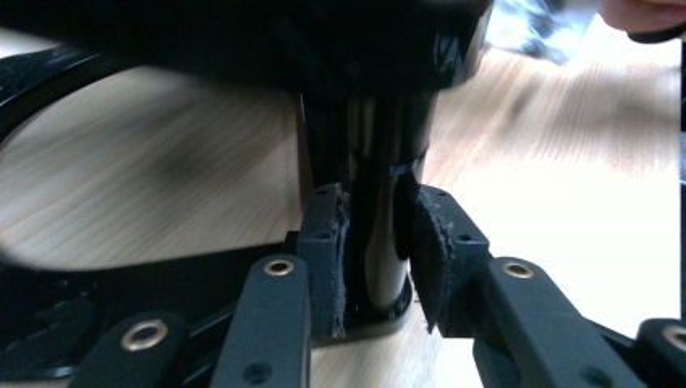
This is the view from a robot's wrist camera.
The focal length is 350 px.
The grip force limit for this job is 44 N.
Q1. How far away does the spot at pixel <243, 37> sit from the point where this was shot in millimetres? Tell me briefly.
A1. Its depth is about 53 mm.

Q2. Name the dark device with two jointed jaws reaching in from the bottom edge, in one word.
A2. Gripper

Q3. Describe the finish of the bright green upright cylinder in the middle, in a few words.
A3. It's dark and glossy, not green.

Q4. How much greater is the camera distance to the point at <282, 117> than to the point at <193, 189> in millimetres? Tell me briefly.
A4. 37 mm behind.

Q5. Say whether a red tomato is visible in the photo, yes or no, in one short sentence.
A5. No, there is no red tomato in view.

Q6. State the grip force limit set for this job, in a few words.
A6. 44 N

